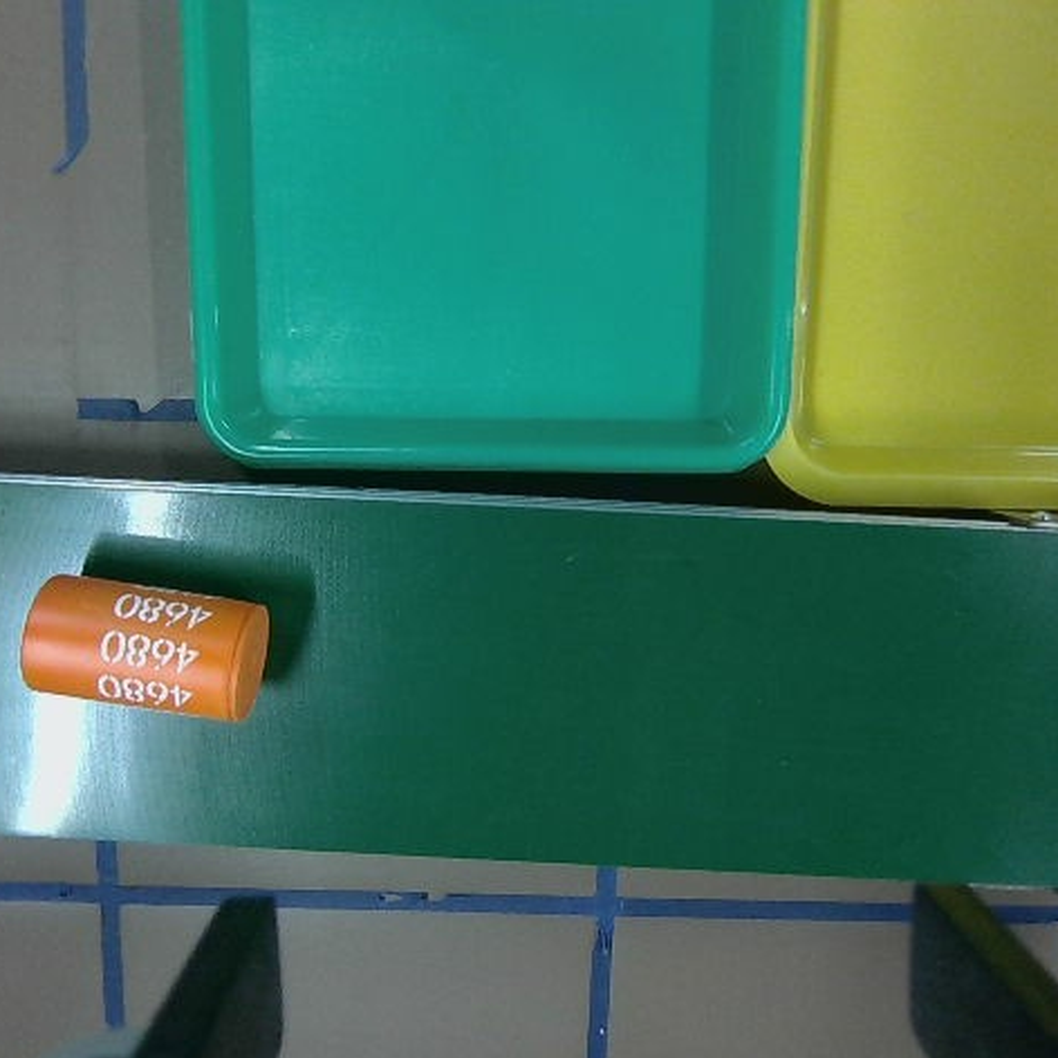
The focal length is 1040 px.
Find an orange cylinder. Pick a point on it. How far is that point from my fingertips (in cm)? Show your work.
Where the fingertips would meet: at (587, 913), depth ≈ 16.0 cm
Orange cylinder: at (106, 639), depth ≈ 39.2 cm
Forward = object depth − fingertip depth = 39.2 − 16.0 = 23.2 cm
Right of the fingertips ≈ -16.4 cm
Down from the fingertips ≈ -1.9 cm
Straight-line distance = √(forward² + right² + down²) = √(23.2² + (-16.4)² + (-1.9)²) = 28.5 cm
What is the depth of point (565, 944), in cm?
51.6
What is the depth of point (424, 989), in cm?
52.1
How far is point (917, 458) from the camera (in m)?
0.46
